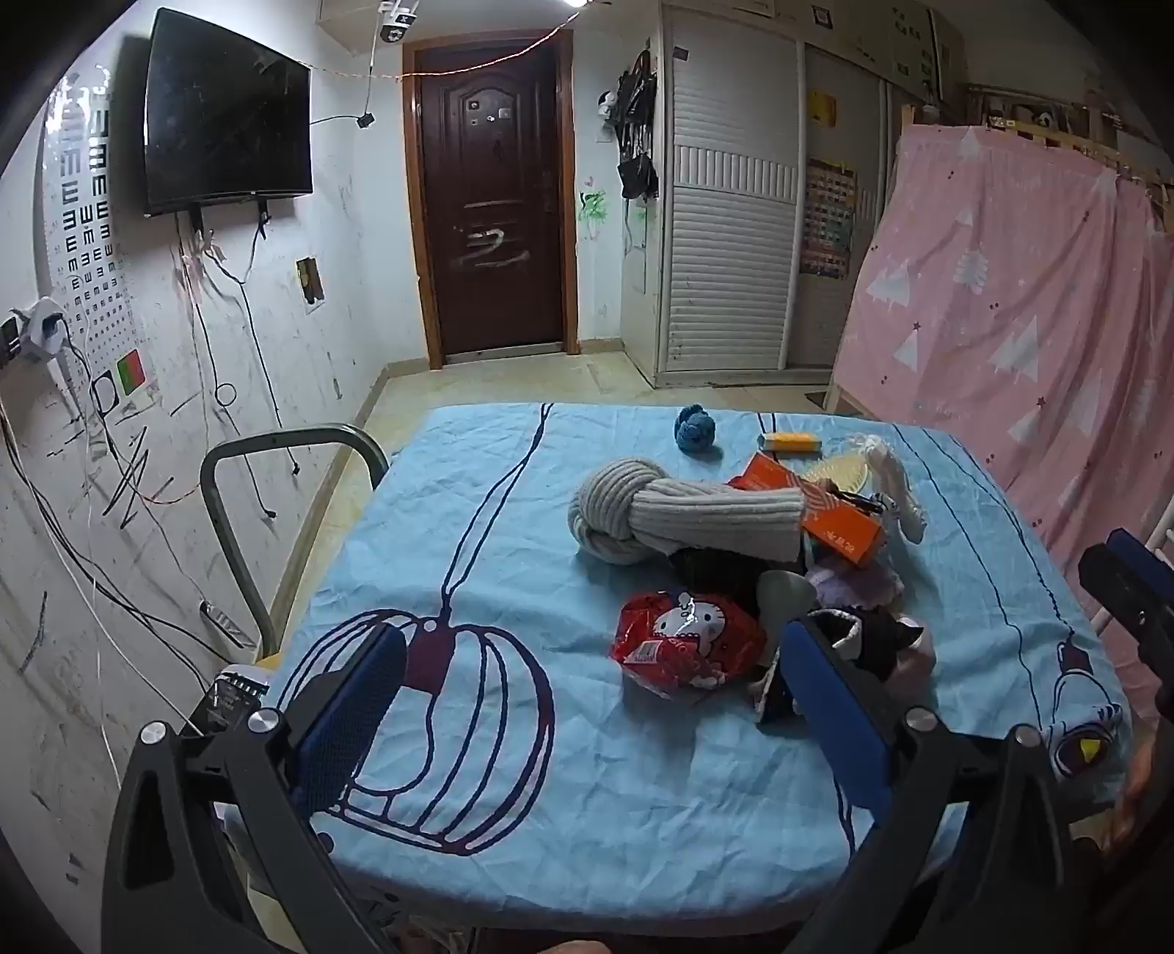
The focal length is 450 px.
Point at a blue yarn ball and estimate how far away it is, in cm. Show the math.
Pixel: (695, 431)
Opposite edges: (694, 403), (694, 457)
Size in pixels = 457 - 403 = 54 px
Real size: about 4.5 cm
Depth = focal length * real size / size in pixels = 450 * 4.5 / 54 = 37.5 cm
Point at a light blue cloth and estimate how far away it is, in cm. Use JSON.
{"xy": [528, 808], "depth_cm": 15.1}
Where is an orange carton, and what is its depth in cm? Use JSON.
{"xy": [825, 511], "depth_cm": 21.8}
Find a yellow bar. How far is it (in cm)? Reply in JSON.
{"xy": [789, 442], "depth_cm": 35.6}
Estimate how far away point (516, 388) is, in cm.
226.0
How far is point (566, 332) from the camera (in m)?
2.582
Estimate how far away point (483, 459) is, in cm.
35.4
